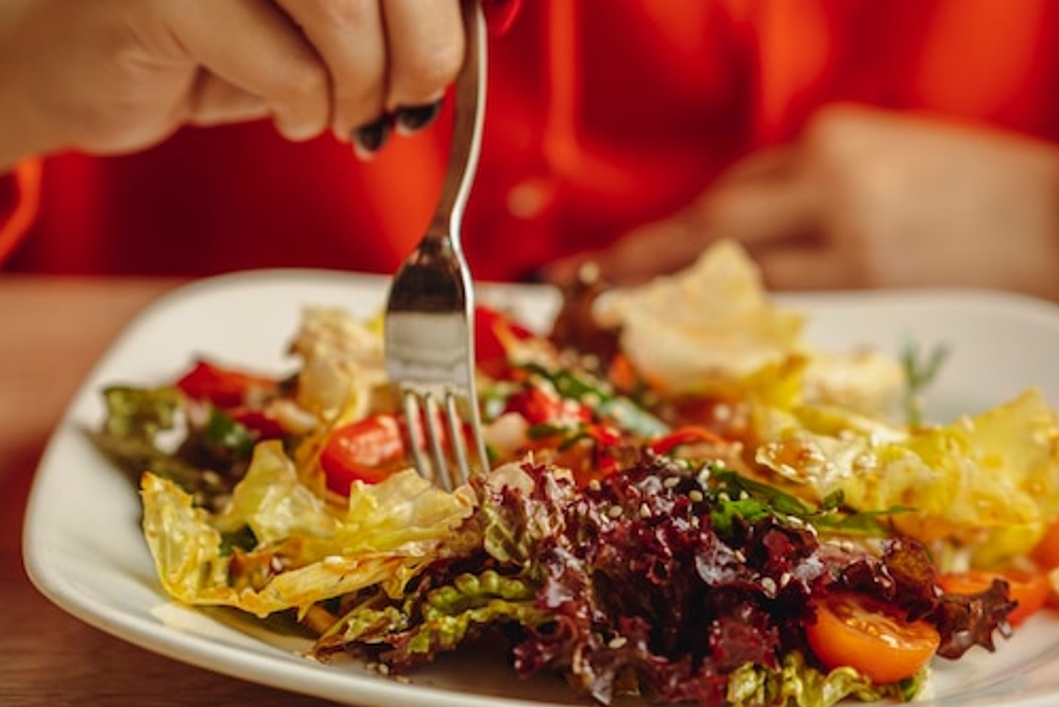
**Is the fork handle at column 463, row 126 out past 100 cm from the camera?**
No.

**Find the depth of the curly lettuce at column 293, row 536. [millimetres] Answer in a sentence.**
The depth of the curly lettuce at column 293, row 536 is 587 mm.

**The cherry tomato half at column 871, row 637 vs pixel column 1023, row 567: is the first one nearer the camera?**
Yes.

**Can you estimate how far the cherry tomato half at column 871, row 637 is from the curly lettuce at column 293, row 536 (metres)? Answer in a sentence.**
The distance from the curly lettuce at column 293, row 536 to the cherry tomato half at column 871, row 637 is 0.144 m.

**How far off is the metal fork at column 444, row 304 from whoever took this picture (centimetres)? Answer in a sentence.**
From the viewpoint of this photo, the metal fork at column 444, row 304 is 60.8 cm away.

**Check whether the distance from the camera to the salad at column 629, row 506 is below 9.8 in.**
No.

